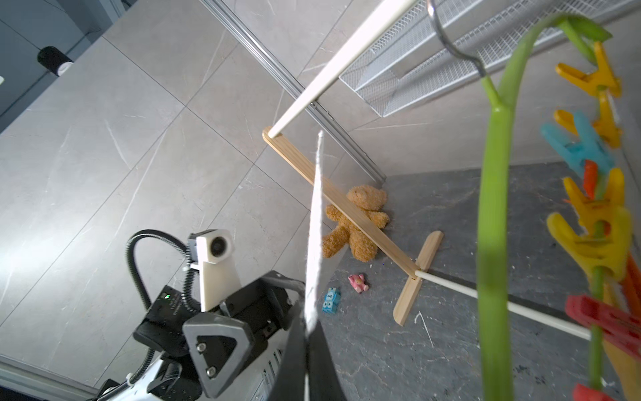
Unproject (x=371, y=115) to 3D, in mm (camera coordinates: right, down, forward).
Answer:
(192, -245, 686)

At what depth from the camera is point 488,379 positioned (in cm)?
9.3

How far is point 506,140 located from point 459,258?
44.9 centimetres

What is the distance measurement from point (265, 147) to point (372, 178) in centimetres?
42.9

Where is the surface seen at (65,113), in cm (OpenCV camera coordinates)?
(-61.5, -20.6, 56.5)

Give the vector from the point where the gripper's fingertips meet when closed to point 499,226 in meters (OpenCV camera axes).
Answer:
(0.087, -0.040, 0.008)

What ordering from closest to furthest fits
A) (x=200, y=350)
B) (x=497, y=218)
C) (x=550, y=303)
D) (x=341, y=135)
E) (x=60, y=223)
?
(x=497, y=218), (x=200, y=350), (x=550, y=303), (x=60, y=223), (x=341, y=135)

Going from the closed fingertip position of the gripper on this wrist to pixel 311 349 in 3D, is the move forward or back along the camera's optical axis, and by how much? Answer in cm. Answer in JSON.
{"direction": "back", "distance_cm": 2.1}

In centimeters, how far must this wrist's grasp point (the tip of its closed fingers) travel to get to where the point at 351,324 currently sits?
58.2

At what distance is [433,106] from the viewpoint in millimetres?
528

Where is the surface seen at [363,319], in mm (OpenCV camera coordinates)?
(142, 288, 584)

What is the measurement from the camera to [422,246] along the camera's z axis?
57.0cm

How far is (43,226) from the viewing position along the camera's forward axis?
1.815 ft

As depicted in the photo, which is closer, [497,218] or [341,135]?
[497,218]

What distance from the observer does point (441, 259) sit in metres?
0.511

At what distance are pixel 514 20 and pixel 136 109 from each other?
817mm

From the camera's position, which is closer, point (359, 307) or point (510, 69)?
point (510, 69)

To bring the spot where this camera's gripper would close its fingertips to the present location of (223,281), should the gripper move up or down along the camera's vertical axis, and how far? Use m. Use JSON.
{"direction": "down", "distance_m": 0.030}

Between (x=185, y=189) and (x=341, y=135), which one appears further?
(x=341, y=135)

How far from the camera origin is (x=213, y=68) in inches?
27.09

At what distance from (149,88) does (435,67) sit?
0.716m

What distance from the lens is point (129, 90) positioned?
0.613 metres

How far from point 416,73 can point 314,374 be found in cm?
52.4

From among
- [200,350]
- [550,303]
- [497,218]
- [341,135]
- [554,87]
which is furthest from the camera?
[341,135]

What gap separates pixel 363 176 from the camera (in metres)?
0.901

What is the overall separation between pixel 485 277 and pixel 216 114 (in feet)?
2.471

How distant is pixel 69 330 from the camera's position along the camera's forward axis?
1.890 feet
